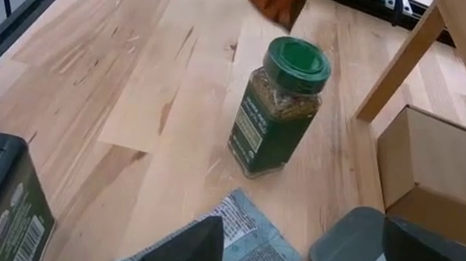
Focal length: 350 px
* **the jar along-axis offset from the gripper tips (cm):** 14
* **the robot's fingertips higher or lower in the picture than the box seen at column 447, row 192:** lower
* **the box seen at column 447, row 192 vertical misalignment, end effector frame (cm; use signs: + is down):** 6
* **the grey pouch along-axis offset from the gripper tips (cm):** 10
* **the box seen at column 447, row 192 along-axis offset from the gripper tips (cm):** 16
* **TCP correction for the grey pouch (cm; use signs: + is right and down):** [-2, 8]
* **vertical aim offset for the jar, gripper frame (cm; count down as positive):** -2
